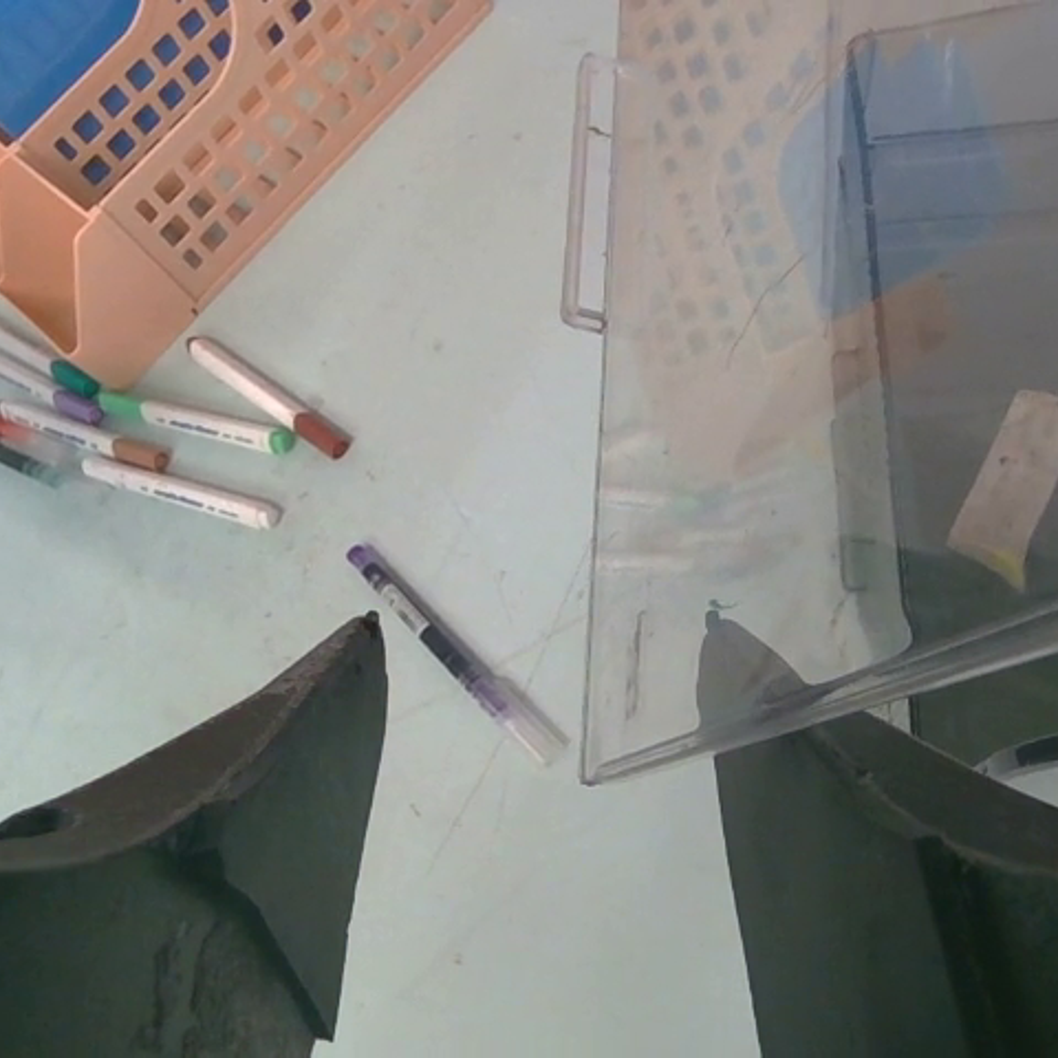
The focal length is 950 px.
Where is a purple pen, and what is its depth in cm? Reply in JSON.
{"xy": [510, 710], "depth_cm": 41.5}
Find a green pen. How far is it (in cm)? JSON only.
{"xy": [270, 439], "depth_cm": 48.7}
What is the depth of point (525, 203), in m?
0.514
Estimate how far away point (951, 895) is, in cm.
6.0
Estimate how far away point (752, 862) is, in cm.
11.6
